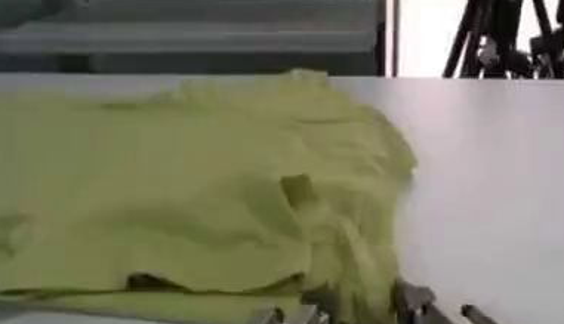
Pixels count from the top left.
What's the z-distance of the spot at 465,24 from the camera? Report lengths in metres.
1.17 metres.

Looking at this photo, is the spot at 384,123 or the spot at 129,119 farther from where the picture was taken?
The spot at 129,119 is farther.

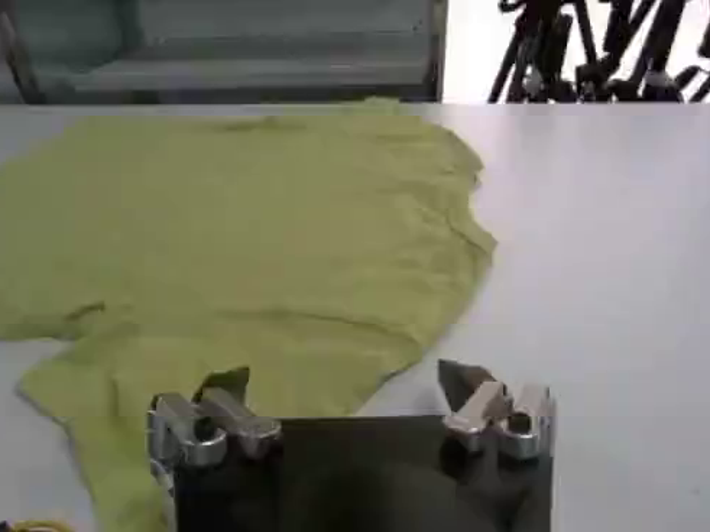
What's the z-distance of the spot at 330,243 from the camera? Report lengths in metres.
0.35 metres.

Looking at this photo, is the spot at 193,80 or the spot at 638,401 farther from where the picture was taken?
The spot at 193,80 is farther.

